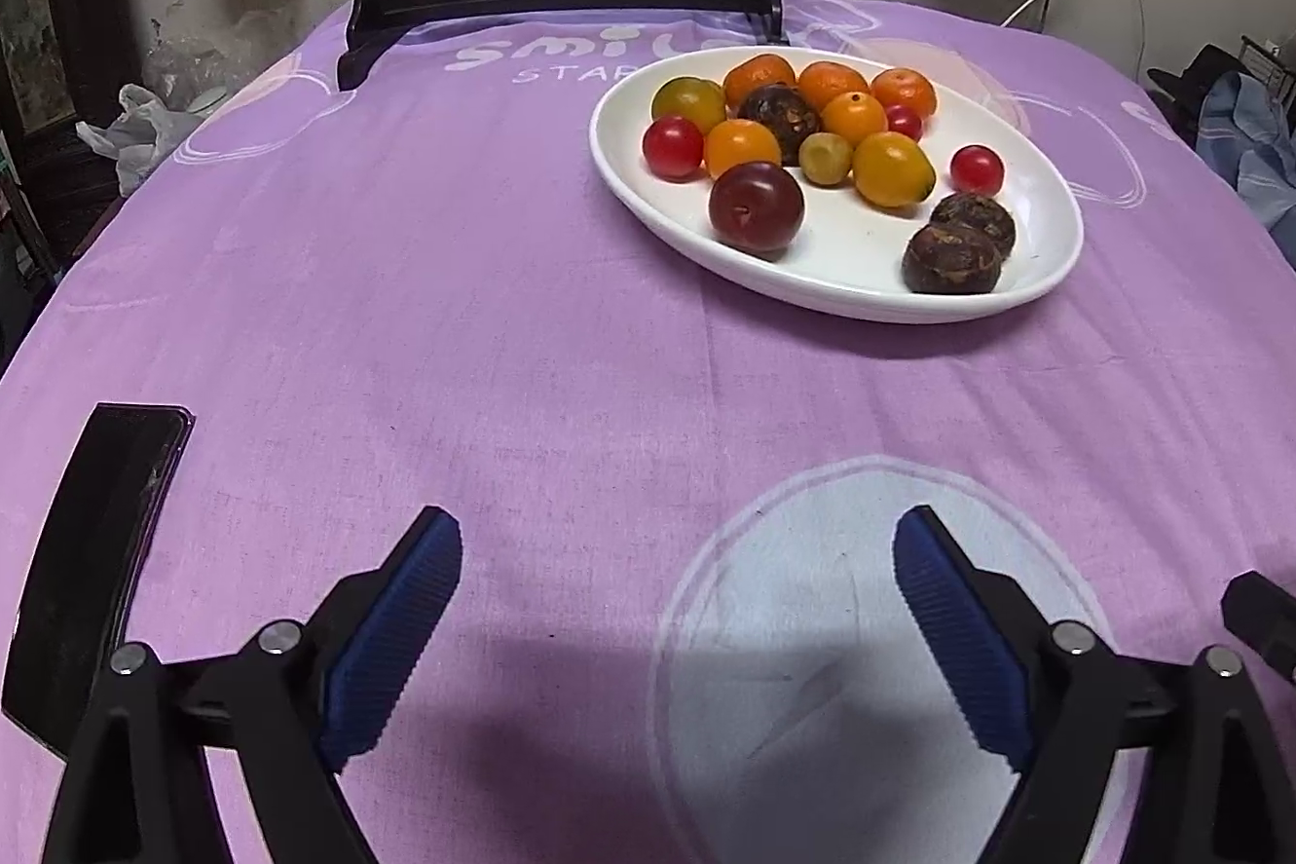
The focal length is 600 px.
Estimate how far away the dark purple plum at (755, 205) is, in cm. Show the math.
Real span ≈ 3.9 cm
Edge pixels: (711, 187), (801, 225)
Apparent span = sqrt((801 - 711)^2 + (225 - 187)^2) = 98 px
Depth = focal length * real span / apparent span = 600 * 3.9 / 98 = 23.9 cm
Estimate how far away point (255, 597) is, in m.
0.148
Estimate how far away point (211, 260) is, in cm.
24.7
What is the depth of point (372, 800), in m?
0.114
